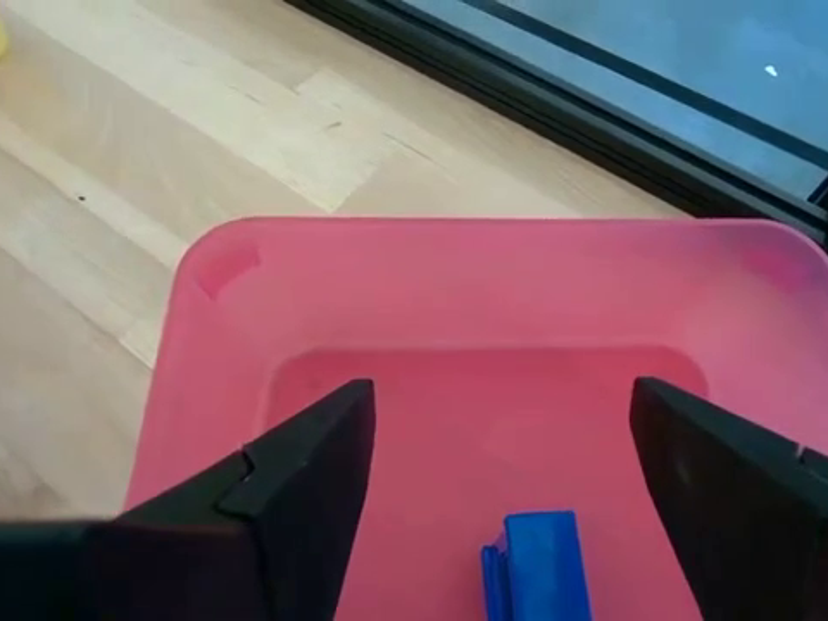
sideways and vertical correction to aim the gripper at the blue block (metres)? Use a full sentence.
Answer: To point right at the blue block, I need to shift 0.006 metres to the right and 0.040 metres down.
